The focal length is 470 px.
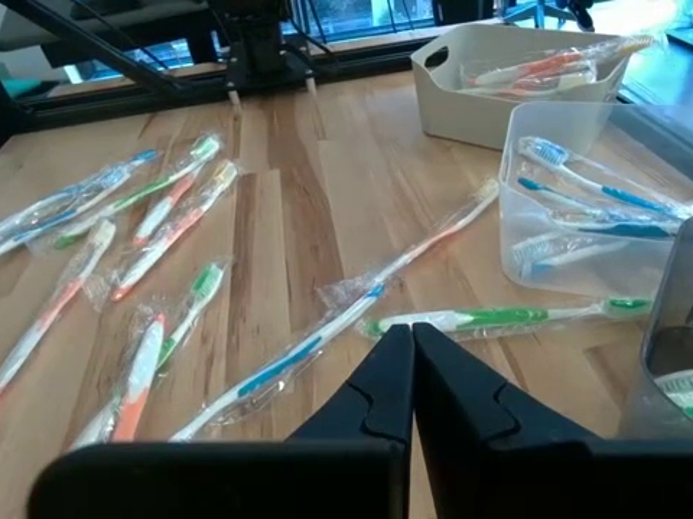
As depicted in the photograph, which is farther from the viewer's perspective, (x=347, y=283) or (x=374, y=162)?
(x=374, y=162)

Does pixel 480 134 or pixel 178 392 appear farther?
pixel 480 134

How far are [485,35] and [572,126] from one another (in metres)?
0.196

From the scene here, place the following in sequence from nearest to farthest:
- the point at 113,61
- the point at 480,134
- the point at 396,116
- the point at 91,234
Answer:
1. the point at 91,234
2. the point at 480,134
3. the point at 396,116
4. the point at 113,61

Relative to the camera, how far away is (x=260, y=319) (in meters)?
0.337

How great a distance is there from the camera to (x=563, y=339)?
0.290m

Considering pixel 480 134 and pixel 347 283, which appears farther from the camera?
pixel 480 134

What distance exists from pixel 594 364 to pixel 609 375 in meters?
0.011

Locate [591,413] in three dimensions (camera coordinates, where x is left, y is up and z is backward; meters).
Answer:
(-0.135, -0.085, -0.250)

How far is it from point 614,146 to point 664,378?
0.989 feet

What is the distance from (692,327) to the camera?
27.5cm

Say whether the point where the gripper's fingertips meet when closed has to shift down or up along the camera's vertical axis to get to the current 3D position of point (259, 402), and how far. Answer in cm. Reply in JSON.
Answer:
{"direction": "down", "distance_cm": 6.7}

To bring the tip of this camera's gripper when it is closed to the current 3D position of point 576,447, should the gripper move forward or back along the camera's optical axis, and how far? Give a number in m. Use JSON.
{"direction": "back", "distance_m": 0.072}

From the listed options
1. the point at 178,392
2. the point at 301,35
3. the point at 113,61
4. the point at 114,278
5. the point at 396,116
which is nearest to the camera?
the point at 178,392

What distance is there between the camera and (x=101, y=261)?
40.7 centimetres

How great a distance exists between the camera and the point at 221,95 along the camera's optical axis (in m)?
0.661

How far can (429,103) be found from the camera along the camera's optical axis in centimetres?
48.5

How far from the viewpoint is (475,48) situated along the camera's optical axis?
54.7 centimetres

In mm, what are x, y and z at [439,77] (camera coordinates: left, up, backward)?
(-108, 210, -536)

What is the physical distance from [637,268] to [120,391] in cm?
35.3

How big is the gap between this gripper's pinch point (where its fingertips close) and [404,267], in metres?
0.253

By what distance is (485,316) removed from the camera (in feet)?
1.000

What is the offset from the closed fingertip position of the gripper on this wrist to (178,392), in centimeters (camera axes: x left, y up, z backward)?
(12.1, -6.4, -18.9)

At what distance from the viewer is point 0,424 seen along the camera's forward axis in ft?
0.977

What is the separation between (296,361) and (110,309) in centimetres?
16.2

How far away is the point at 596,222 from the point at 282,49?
0.498m

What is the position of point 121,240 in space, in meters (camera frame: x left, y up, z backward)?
(0.198, 0.017, -0.427)
